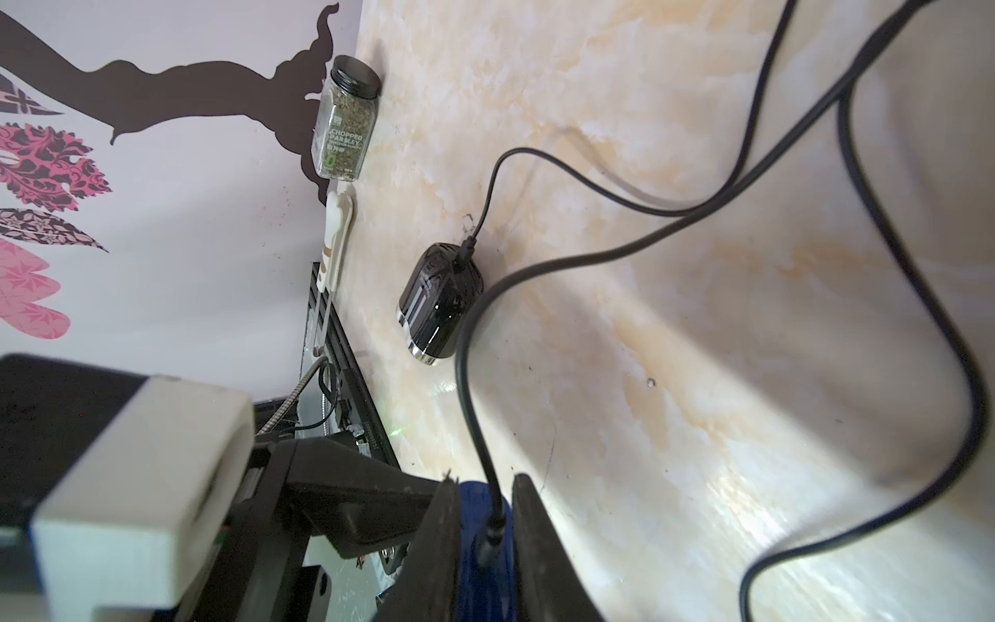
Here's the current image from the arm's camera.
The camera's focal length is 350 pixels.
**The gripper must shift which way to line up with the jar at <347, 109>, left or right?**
left

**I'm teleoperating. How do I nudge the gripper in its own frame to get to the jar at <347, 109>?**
13.3 cm left / 9.0 cm up / 30.6 cm forward

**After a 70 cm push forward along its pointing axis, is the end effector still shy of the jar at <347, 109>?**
no

